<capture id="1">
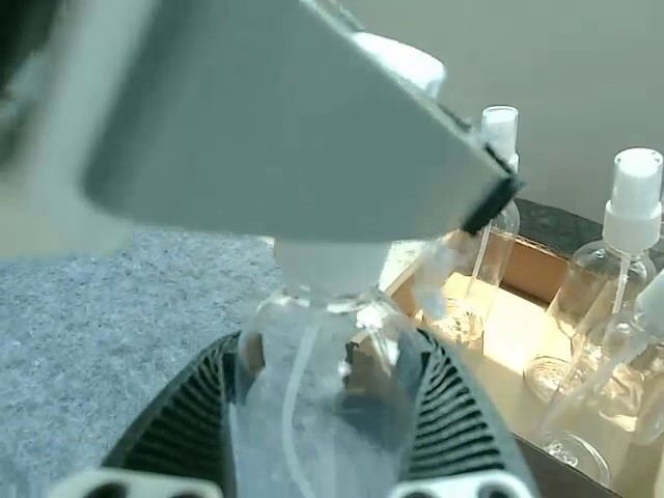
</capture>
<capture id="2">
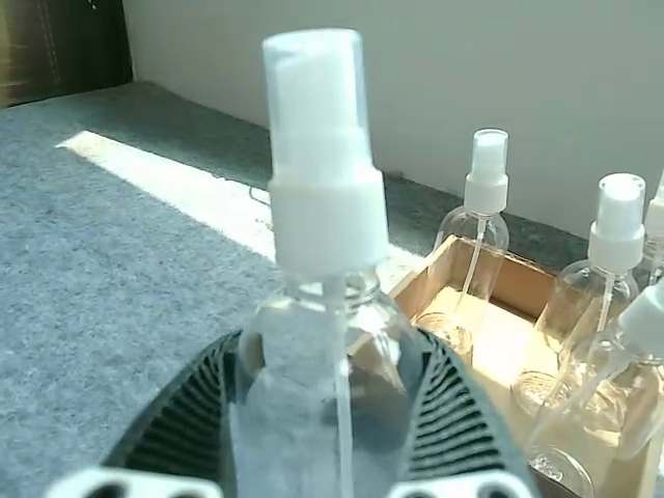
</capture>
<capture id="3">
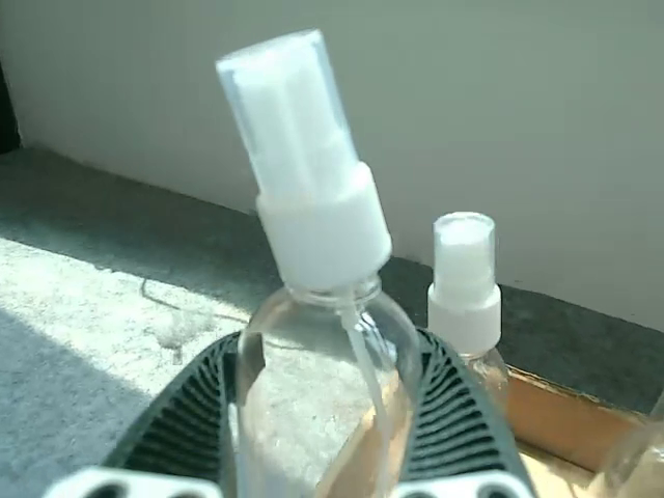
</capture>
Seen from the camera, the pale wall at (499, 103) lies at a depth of 30.9 centimetres.
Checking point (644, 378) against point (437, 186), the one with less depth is point (644, 378).
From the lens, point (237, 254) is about 38.7 centimetres away.
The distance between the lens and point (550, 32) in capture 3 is 27.9 centimetres.
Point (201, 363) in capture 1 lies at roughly 10.3 centimetres from the camera.
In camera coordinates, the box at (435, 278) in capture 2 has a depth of 34.1 centimetres.
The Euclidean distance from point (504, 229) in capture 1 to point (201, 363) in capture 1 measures 20.6 centimetres.
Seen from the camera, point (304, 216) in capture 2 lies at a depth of 9.4 centimetres.
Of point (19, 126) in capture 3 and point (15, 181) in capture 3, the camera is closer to point (15, 181) in capture 3.
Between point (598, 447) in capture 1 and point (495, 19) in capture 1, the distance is 34.0 centimetres.
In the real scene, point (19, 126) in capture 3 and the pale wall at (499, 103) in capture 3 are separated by 57.5 centimetres, point to point.
